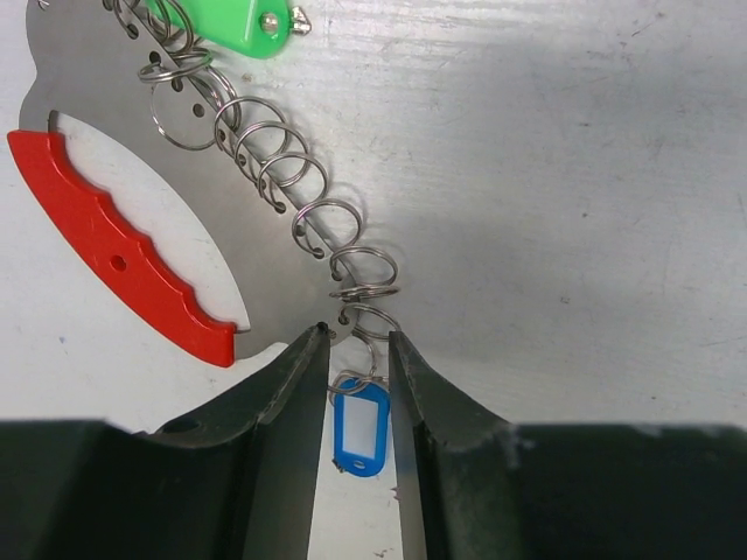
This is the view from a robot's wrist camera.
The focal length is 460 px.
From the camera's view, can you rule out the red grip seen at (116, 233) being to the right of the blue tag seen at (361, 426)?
Yes
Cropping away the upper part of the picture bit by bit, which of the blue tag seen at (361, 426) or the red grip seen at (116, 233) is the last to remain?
The blue tag
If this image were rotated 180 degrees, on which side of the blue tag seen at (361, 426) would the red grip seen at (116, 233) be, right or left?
Right
